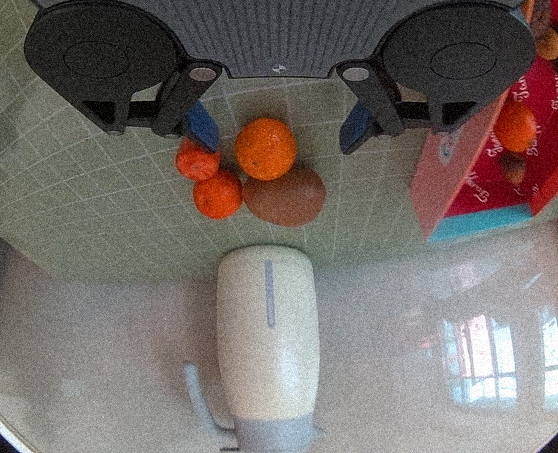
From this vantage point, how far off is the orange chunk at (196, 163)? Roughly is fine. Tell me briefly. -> About 16 centimetres.
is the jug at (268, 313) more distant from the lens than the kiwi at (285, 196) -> Yes
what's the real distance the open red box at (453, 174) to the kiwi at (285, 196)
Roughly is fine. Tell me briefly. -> Estimated: 12 centimetres.
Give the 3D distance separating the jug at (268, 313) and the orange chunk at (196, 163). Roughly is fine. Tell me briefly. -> They're about 18 centimetres apart.
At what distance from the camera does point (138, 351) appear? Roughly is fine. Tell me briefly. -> I'd say 37 centimetres.
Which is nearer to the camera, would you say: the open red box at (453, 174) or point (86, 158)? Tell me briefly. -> It looks like the open red box at (453, 174) is nearer.
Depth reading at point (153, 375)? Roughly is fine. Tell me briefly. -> It's roughly 35 centimetres from the lens.
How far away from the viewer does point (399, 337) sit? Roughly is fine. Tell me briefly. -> I'd estimate 35 centimetres.
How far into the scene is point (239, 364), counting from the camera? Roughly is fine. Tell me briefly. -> Depth: 25 centimetres.
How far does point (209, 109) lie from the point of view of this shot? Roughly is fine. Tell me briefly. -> It's about 15 centimetres away.
